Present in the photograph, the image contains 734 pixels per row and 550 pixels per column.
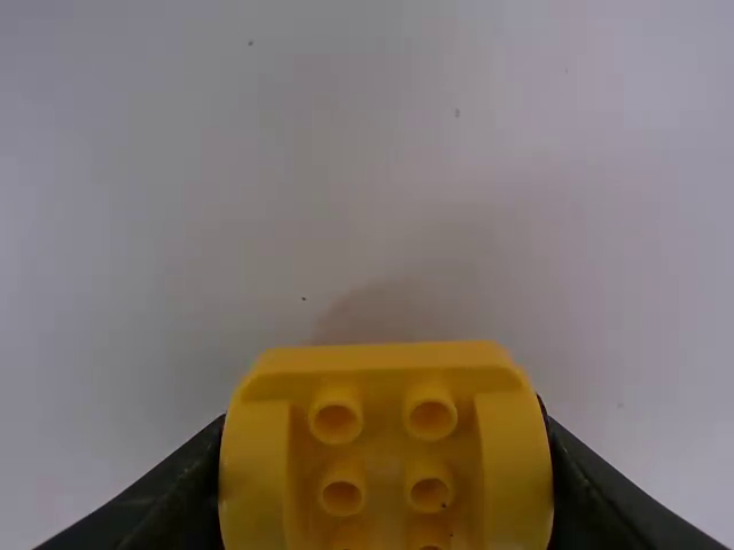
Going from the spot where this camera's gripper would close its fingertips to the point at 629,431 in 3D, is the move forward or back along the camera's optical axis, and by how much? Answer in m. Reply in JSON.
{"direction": "forward", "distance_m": 0.035}

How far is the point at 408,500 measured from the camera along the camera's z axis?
7.8 cm

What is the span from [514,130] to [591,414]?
8.3 cm

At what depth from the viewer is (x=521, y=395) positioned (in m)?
0.078

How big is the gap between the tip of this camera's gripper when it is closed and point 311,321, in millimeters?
30

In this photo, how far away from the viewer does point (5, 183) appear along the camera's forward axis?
0.277 feet

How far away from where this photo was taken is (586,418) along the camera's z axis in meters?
0.126

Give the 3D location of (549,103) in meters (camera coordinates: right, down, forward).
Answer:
(0.036, -0.036, 0.092)

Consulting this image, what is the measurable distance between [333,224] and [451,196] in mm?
26

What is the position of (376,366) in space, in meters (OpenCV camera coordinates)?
(0.000, 0.015, 0.078)

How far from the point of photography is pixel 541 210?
10.0 centimetres

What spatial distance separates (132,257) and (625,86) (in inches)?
4.29

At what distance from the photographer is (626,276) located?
0.110 m

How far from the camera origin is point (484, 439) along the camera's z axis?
73 mm

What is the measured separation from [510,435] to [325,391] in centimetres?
3.2

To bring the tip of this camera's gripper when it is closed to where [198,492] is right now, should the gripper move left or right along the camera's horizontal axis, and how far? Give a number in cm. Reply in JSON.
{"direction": "left", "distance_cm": 2.6}

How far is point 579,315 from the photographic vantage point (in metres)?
0.112

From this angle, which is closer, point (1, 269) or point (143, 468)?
point (1, 269)

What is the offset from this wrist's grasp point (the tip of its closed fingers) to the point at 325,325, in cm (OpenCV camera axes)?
(-1.2, -2.4, 0.9)

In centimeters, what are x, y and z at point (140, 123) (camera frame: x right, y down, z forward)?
(-4.5, -2.9, 8.4)

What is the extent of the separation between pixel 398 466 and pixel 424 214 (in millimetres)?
51

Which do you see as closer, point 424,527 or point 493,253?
point 424,527

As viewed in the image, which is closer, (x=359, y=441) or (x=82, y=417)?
(x=359, y=441)

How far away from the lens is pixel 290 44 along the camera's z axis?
0.269 feet

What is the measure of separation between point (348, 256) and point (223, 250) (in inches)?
1.04
